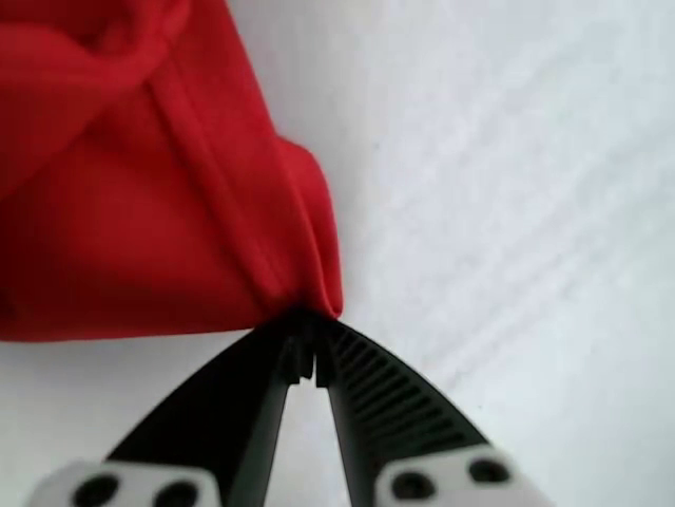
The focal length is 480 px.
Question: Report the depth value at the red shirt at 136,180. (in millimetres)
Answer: 120

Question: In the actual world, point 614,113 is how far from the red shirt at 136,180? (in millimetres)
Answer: 150

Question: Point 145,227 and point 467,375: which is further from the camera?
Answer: point 467,375

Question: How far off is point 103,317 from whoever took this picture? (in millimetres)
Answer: 129

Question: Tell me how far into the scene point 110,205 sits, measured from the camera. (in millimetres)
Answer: 119

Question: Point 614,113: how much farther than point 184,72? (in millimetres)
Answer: 46

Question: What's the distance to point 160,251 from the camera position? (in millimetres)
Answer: 126

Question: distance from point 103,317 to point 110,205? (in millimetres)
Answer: 32

